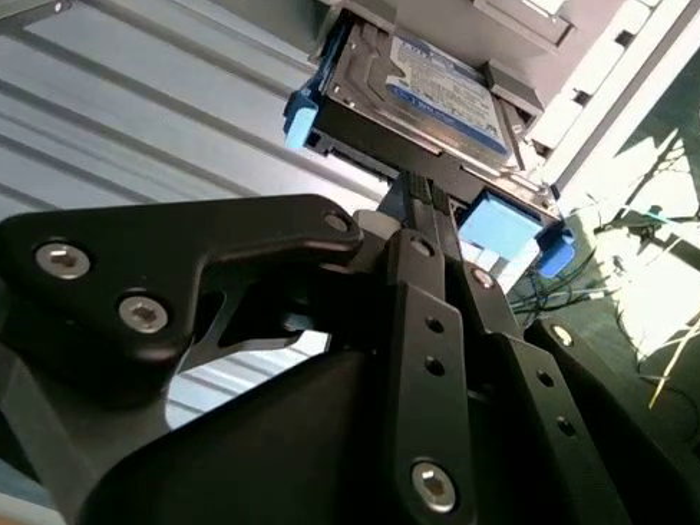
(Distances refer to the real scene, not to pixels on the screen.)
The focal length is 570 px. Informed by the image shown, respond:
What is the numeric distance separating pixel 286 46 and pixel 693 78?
109.5cm

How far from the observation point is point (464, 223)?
0.213 m

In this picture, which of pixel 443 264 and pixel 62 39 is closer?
pixel 443 264

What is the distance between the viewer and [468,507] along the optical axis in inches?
2.54

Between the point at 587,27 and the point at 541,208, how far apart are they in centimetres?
15.8

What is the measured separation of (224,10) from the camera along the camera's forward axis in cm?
33.0

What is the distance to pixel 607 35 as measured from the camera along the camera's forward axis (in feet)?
1.040

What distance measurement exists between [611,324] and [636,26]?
130.1cm

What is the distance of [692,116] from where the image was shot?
1.153 m

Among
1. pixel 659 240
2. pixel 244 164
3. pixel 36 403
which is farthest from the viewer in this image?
pixel 659 240

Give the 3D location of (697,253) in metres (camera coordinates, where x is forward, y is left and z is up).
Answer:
(1.318, -0.836, 0.022)

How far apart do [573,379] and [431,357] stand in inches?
1.57

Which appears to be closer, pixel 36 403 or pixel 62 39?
pixel 36 403

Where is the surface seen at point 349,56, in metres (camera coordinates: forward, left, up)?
(0.233, 0.000, 0.085)

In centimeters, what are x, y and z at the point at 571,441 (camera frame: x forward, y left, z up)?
(8.2, -3.2, -2.6)

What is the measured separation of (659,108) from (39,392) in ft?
4.344

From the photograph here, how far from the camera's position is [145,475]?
60 millimetres

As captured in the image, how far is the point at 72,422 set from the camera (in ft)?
0.230

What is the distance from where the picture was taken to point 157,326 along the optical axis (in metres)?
0.073

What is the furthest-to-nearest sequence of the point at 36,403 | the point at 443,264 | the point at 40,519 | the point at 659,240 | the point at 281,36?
1. the point at 659,240
2. the point at 40,519
3. the point at 281,36
4. the point at 443,264
5. the point at 36,403

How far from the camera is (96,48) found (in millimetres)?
350

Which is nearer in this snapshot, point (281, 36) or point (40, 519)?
point (281, 36)

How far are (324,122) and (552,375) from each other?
5.15 inches
